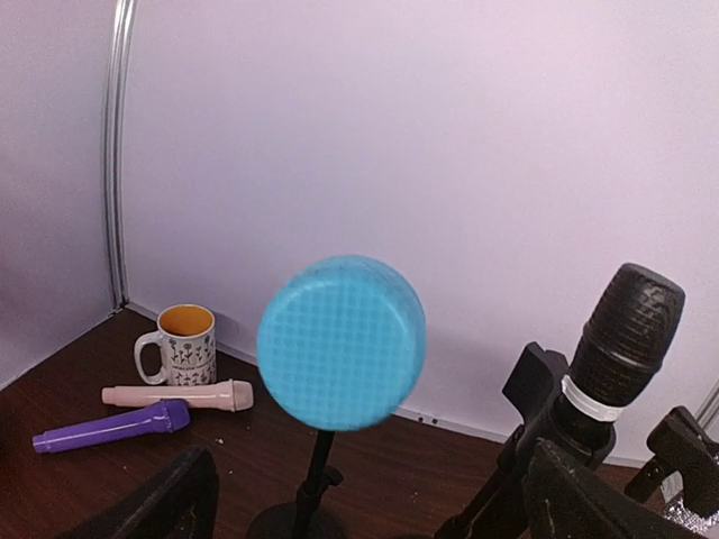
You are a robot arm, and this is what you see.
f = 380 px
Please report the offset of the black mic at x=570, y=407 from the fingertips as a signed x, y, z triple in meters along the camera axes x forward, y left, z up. (0.069, -0.100, -0.015)
